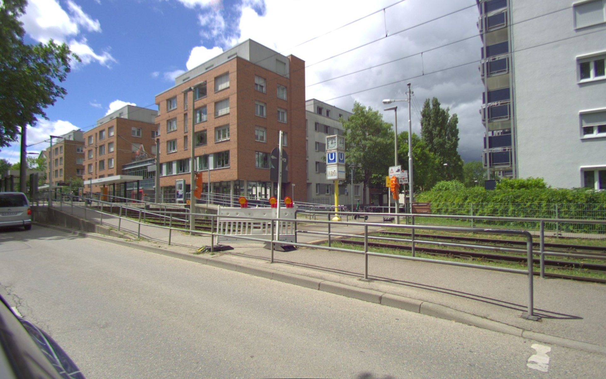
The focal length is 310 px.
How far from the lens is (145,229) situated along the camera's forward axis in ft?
38.7

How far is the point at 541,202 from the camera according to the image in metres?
12.2

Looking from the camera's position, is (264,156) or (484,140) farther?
(264,156)

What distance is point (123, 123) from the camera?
55.3 m

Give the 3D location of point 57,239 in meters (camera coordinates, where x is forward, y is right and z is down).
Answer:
(11.58, -8.87, 1.82)

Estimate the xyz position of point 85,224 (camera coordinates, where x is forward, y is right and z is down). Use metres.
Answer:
(13.16, -8.91, 1.46)

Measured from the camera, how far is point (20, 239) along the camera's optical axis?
1166 centimetres

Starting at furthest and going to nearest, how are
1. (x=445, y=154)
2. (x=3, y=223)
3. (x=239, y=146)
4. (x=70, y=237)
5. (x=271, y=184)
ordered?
(x=445, y=154)
(x=271, y=184)
(x=239, y=146)
(x=3, y=223)
(x=70, y=237)

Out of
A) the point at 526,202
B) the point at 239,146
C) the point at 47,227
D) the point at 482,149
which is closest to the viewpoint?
the point at 526,202

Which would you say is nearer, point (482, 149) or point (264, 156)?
point (482, 149)

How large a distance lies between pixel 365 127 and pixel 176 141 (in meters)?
24.6

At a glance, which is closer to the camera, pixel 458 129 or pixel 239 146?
pixel 239 146

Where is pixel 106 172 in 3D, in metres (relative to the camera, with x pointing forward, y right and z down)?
(57.14, -34.82, -2.83)

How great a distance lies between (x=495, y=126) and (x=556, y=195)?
34.4 ft

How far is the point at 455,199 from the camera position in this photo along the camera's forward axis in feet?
52.0

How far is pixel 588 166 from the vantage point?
51.2 ft

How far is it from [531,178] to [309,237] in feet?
37.5

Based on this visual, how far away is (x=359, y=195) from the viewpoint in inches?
2106

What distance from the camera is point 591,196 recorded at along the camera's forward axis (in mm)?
11015

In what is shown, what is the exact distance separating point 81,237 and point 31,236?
2.89 meters

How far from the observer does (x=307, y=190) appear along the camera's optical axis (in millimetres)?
43789

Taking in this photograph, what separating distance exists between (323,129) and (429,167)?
19.8 meters

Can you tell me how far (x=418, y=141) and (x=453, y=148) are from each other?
28649mm
